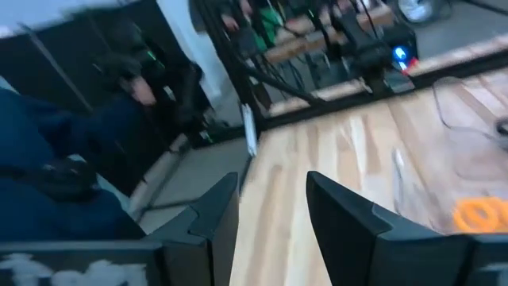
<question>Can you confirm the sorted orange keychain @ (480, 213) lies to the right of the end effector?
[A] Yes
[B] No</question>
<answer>[A]</answer>
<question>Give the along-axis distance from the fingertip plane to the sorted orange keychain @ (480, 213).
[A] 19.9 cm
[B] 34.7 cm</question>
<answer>[A]</answer>
